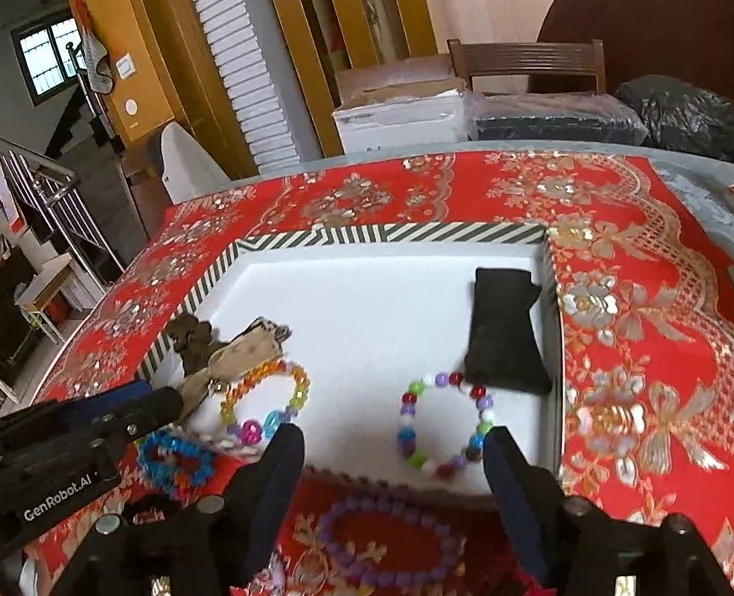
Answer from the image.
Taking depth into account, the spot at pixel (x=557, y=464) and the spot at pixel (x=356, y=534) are 11.5 centimetres apart.
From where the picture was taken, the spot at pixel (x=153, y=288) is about 47.5 centimetres away.
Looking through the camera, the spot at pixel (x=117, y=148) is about 280.3 centimetres away.
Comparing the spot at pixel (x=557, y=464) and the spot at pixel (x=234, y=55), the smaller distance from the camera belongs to the spot at pixel (x=557, y=464).
